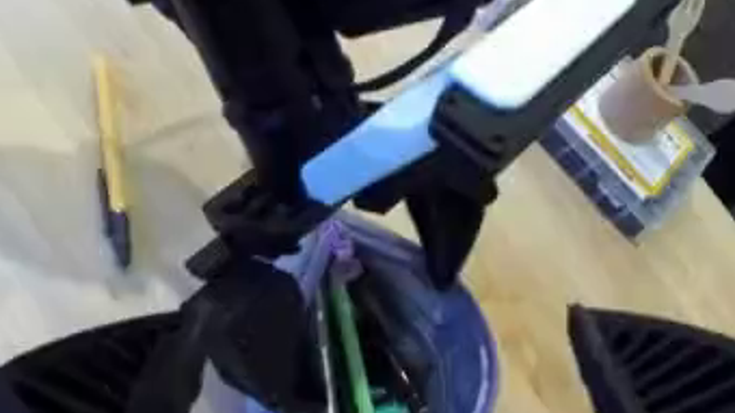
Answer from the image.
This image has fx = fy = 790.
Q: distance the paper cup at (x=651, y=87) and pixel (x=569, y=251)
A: 14.4 cm.
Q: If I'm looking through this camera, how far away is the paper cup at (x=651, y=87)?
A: 62.3 cm.
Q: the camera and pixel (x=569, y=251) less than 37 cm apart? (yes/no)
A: No.
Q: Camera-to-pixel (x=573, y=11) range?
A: 25.4 cm.
